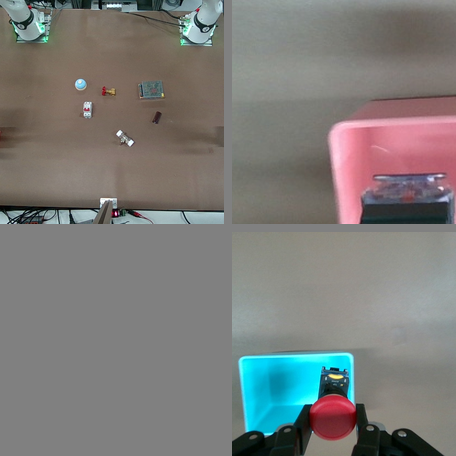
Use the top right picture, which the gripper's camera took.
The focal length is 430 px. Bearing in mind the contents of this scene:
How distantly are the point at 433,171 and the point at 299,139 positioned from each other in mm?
88

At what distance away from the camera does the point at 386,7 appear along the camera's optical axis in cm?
25.4

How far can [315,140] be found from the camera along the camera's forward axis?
280 millimetres

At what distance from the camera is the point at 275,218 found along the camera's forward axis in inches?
11.70

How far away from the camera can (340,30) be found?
261 mm

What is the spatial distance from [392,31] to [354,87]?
0.138 feet

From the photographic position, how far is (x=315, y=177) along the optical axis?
287 millimetres

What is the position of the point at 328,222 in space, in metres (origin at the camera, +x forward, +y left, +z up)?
(0.293, 0.010, -0.074)

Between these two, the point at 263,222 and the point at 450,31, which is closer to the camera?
the point at 450,31

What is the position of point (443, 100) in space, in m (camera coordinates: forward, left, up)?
(0.248, -0.059, 0.007)

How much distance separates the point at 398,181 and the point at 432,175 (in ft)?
0.050

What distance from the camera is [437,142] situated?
268mm

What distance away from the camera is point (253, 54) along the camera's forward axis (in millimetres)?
271

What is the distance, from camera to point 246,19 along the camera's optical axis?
0.874 ft

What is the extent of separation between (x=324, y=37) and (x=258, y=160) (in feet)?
0.296

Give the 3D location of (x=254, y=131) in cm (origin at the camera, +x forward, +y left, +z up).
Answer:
(28.4, 5.5, -1.2)

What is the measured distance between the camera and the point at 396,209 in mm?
157

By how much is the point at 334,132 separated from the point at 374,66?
80 millimetres

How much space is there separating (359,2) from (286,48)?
53 millimetres
